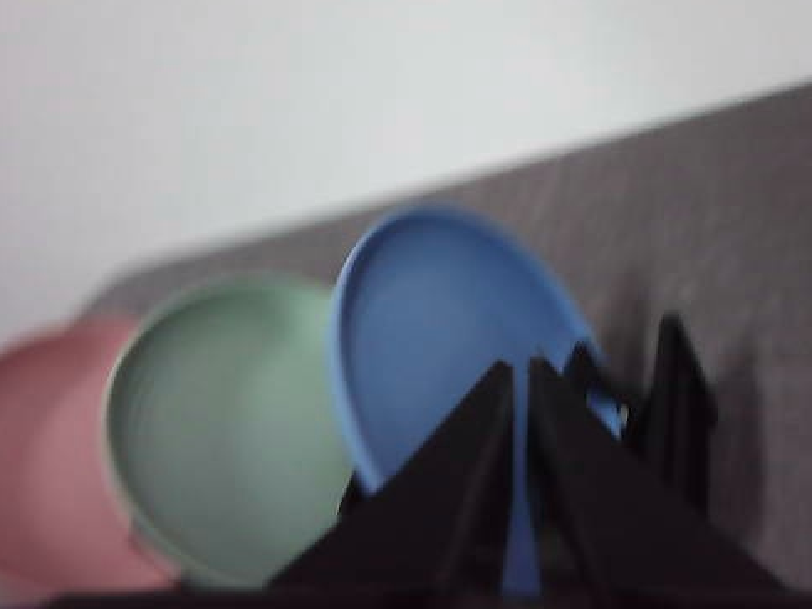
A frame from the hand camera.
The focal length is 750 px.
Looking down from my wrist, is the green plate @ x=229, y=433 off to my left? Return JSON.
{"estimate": true}
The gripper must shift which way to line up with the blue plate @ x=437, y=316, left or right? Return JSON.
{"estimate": "left"}
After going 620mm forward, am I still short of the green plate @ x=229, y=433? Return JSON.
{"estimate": false}
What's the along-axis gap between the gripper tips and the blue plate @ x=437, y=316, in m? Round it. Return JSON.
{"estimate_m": 0.24}
